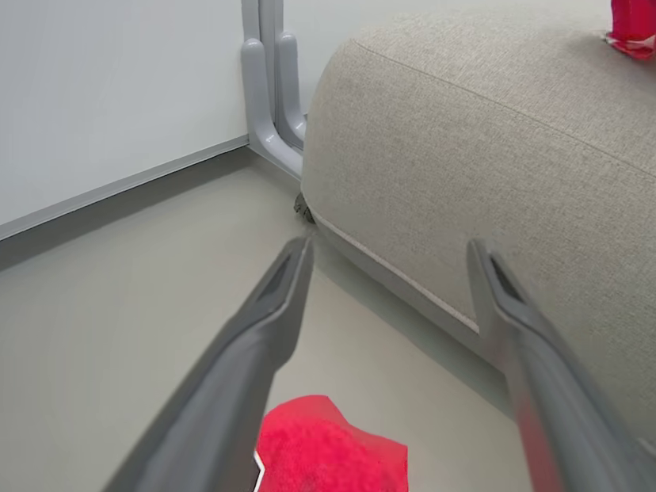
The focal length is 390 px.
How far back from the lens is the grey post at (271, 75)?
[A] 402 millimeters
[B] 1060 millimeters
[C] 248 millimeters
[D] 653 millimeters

[D] 653 millimeters

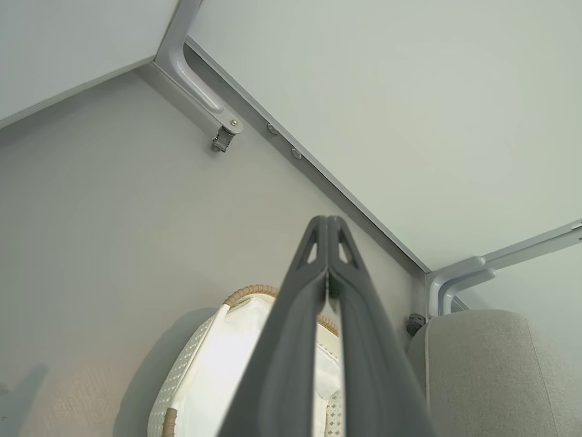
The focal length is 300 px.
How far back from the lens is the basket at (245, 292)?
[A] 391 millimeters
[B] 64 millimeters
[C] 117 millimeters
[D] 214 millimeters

[A] 391 millimeters

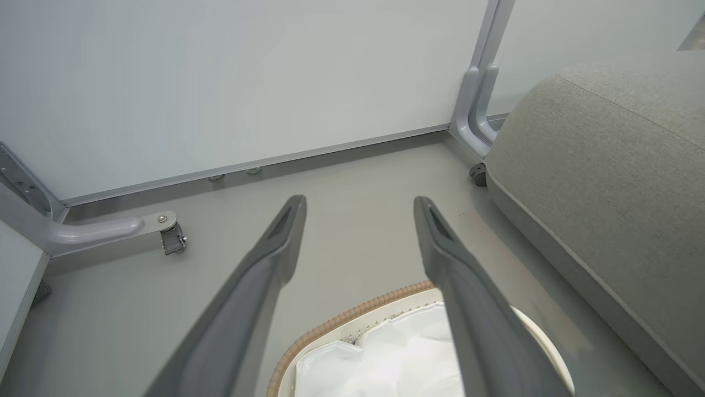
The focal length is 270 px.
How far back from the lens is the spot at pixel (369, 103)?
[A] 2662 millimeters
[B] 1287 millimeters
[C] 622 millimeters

[C] 622 millimeters

